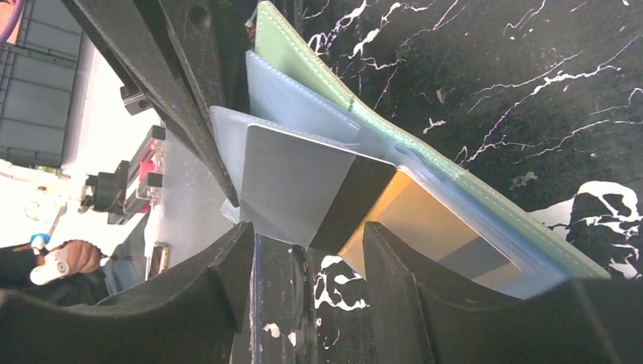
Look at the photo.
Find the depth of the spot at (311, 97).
Approximately 5.4 inches

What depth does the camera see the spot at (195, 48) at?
Approximately 6.2 inches

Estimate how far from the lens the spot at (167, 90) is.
Approximately 6.3 inches

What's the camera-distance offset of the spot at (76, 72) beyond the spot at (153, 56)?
Approximately 78.0 inches

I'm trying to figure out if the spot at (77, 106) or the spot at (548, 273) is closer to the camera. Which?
The spot at (548, 273)

